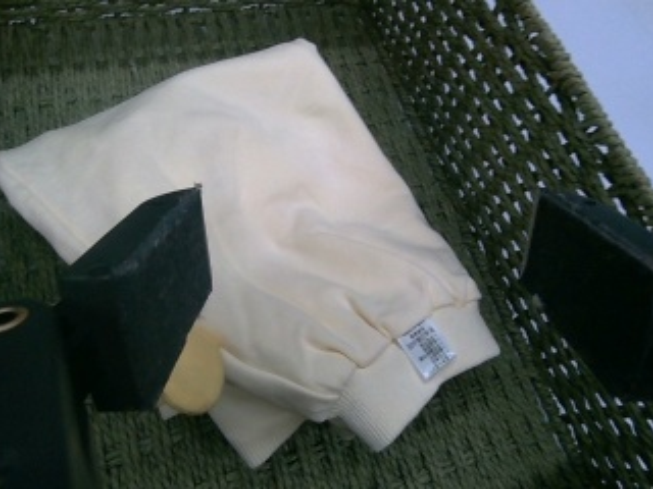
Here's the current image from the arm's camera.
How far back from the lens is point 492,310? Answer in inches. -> ~9.7 inches
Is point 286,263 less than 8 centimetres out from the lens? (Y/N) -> N
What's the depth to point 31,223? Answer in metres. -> ~0.174 metres
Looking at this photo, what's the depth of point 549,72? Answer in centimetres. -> ~17.9 centimetres
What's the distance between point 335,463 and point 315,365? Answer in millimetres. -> ~70 millimetres
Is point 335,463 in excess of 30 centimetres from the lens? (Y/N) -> N
